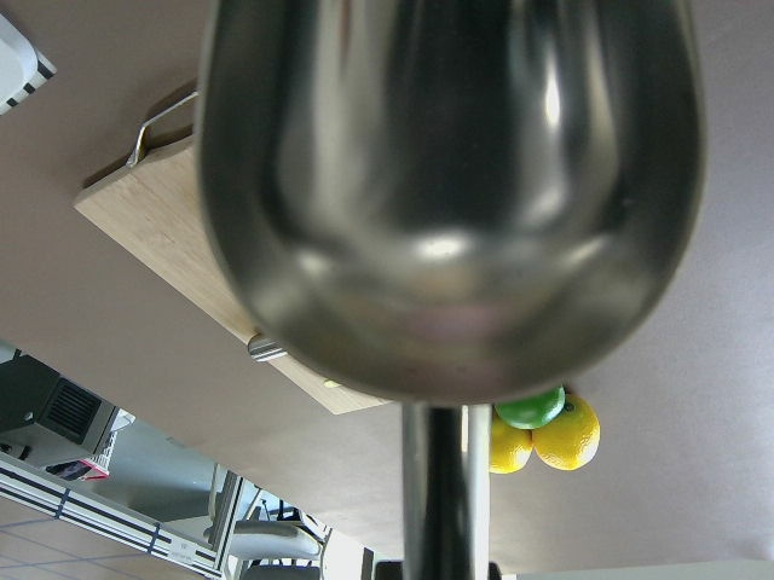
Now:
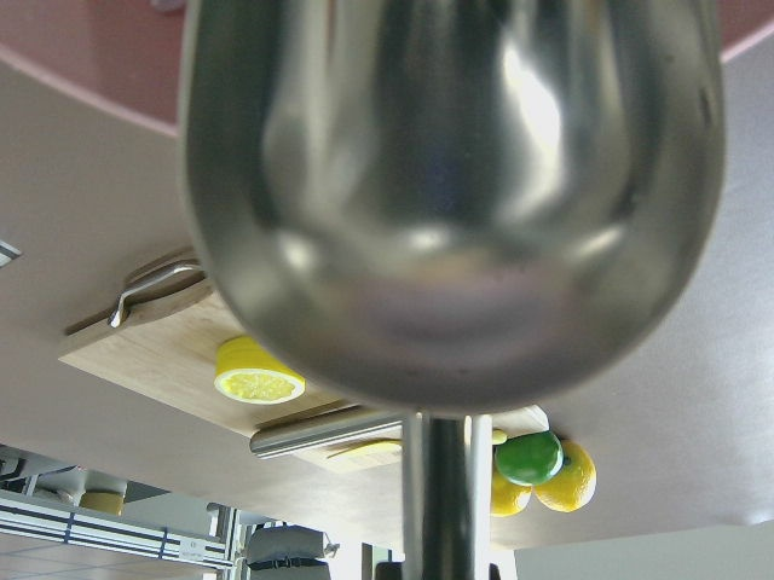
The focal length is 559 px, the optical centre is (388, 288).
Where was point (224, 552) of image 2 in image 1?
[214, 561]
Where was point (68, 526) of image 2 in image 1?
[62, 501]
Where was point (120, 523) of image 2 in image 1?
[113, 509]
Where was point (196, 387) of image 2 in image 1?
[201, 261]
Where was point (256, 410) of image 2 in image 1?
hidden
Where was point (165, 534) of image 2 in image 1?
[156, 530]
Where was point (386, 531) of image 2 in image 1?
[381, 526]
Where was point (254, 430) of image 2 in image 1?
[253, 333]
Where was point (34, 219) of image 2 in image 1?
[72, 26]
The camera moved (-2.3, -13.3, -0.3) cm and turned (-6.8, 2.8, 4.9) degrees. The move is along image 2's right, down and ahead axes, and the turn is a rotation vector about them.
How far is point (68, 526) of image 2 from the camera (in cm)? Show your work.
Match in image 1: (62, 501)
Lens distortion: small
Corrected for the turn = (62, 501) rotated by (6.8, -2.8, -4.9) degrees = (55, 460)
Disparity in y = 460 - 526 = -66 px
Pixels from centre = 460 - 288 = 172 px
Depth = (focal length × move down - pixels from centre × move ahead) / disparity = (559 × (-13.3) - 172 × (-0.3)) / (-66) = (-7434.7 - (-51.6)) / (-66) = -7383.1 / (-66) = 111.9 cm
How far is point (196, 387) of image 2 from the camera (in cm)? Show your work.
Match in image 1: (201, 261)
Lens distortion: small
Corrected for the turn = (201, 261) rotated by (6.8, -2.8, -4.9) degrees = (163, 211)
Disparity in y = 211 - 387 = -176 px
Pixels from centre = 211 - 288 = -77 px
Depth = (focal length × move down - pixels from centre × move ahead) / disparity = (559 × (-13.3) - (-77) × (-0.3)) / (-176) = (-7434.7 - 23.1) / (-176) = -7457.8 / (-176) = 42.4 cm
